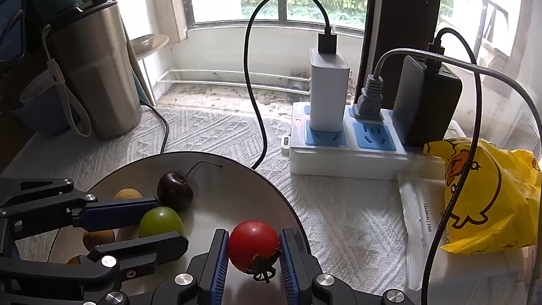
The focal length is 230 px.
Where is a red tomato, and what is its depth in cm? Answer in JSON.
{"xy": [252, 238], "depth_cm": 10.8}
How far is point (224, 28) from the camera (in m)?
1.479
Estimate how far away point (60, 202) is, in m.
0.102
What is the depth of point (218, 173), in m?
0.161
